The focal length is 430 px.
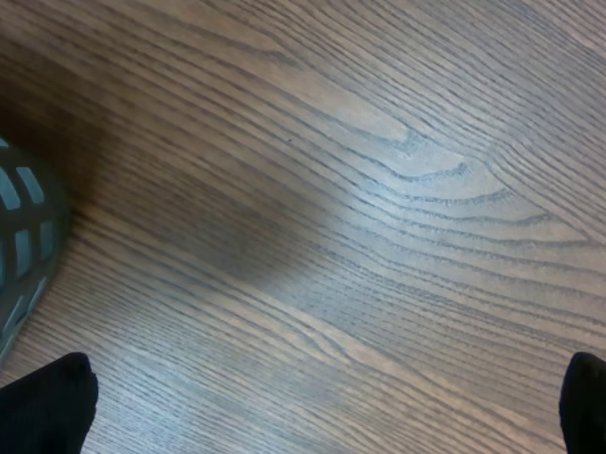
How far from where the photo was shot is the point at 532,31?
23.6 centimetres

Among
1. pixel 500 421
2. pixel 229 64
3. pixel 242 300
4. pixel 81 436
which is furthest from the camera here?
pixel 500 421

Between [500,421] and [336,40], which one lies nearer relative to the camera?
[336,40]

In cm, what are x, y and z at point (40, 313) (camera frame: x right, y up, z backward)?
(-15.0, -5.0, -24.7)

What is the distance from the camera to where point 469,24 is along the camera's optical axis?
0.23 metres

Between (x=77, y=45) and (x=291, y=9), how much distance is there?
11.3cm

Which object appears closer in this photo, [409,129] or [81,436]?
[81,436]

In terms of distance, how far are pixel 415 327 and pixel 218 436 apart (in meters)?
0.14

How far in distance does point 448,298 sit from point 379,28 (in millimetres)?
160

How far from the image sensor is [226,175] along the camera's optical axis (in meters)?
0.24

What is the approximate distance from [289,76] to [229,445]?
0.737ft

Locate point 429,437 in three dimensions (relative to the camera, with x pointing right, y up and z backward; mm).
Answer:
(82, -136, -277)

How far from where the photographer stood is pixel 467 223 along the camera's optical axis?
0.25 meters

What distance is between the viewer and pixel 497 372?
0.893 feet

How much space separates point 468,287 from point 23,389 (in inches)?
9.42

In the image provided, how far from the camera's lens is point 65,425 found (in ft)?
0.27

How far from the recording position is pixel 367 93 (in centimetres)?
23.7

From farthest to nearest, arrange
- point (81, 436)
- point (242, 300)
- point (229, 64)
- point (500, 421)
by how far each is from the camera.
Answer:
point (500, 421) > point (242, 300) > point (229, 64) > point (81, 436)

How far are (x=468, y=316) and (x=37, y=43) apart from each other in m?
0.28

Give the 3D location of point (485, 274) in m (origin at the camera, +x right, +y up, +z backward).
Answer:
(0.111, -0.029, -0.260)

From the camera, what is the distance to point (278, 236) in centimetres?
24.8

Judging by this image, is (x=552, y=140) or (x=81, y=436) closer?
(x=81, y=436)

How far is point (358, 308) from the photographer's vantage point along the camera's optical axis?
25.8cm
